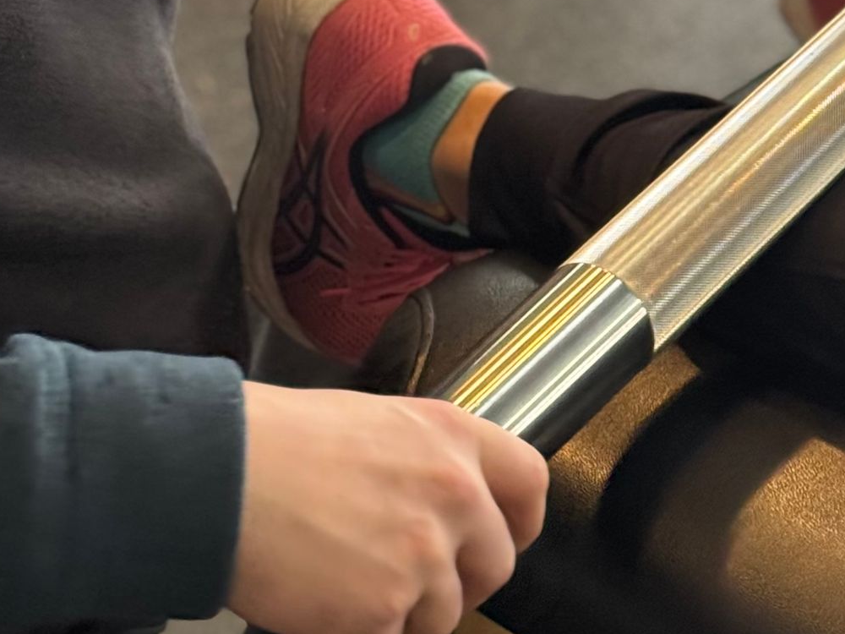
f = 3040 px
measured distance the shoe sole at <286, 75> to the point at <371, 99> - 0.1 m
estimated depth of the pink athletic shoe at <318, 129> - 1.6 m
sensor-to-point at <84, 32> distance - 1.4 m
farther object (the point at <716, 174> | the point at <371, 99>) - the point at <371, 99>
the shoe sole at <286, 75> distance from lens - 1.7 m
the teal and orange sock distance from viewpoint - 1.6 m
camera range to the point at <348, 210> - 1.6 m
